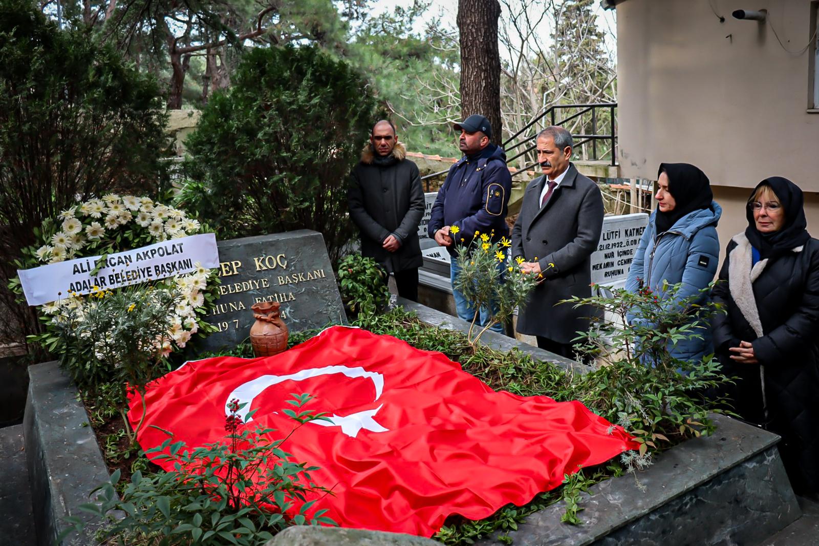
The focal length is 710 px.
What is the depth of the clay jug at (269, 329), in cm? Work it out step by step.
Opposite edges: (269, 301), (269, 356)
Real size ≈ 37.4 cm
Size in the image = 356 - 301 = 55 px
Depth = focal length · real size / size in the image = 710 · 37.4 / 55 = 482.8 cm
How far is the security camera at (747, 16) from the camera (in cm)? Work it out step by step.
Opposite edges: (732, 16), (767, 16)
Real size ≈ 36.7 cm
Size in the image = 767 - 732 = 35 px
Depth = focal length · real size / size in the image = 710 · 36.7 / 35 = 744.5 cm
